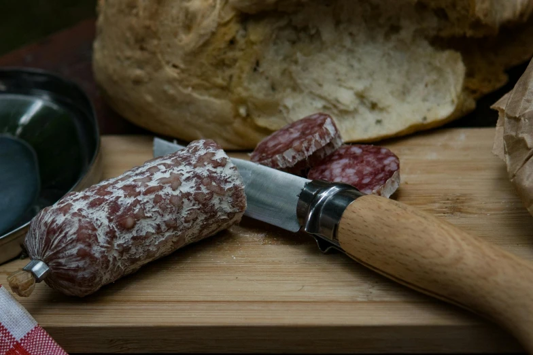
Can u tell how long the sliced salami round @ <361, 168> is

0.034 metres

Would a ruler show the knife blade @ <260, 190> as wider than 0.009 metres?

yes

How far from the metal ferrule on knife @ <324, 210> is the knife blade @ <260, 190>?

0.033 metres

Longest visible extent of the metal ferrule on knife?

0.024 metres

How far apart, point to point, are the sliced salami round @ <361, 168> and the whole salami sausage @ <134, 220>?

0.092 metres

